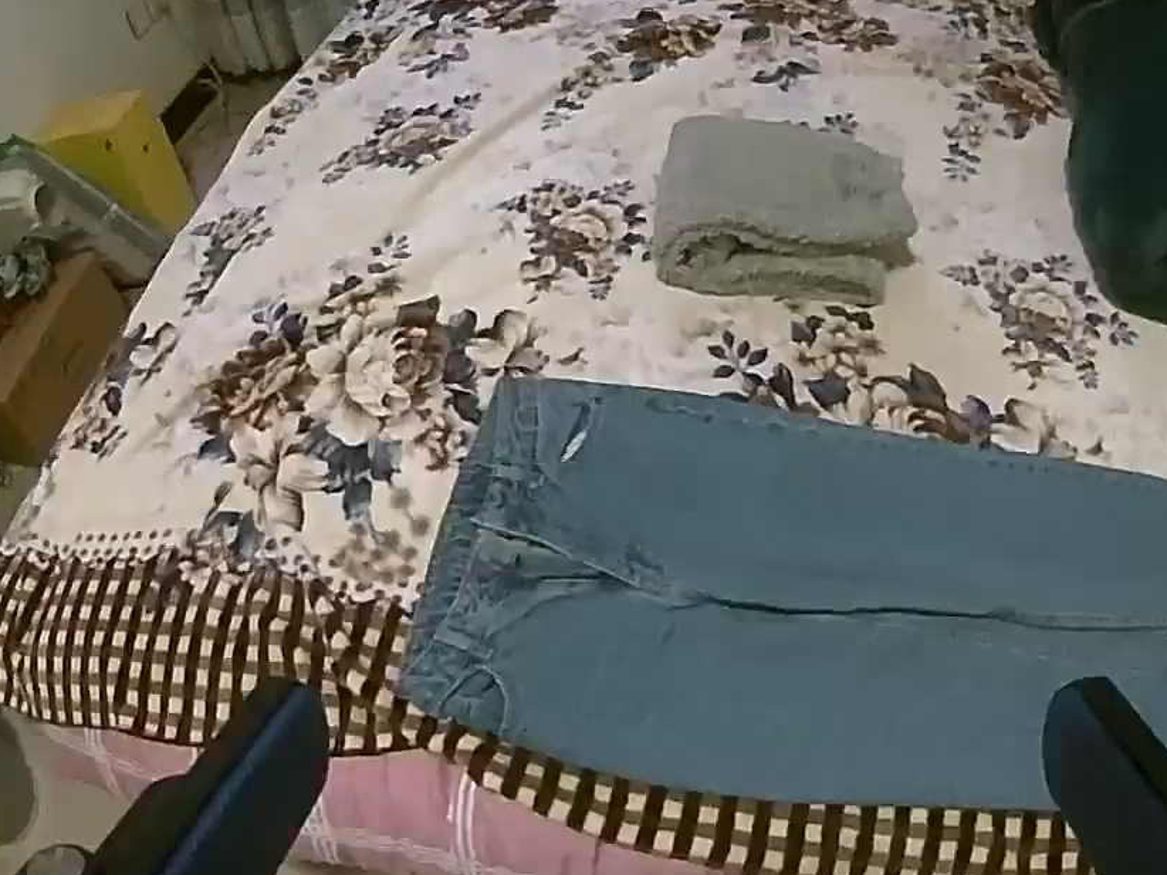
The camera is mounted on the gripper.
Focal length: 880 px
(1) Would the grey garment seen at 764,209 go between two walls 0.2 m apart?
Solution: Nope.
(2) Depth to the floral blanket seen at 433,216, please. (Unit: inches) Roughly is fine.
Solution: 43 in.
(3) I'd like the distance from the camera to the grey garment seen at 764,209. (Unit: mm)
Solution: 961 mm.
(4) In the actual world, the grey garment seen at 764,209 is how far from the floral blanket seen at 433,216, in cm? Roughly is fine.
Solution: 44 cm.
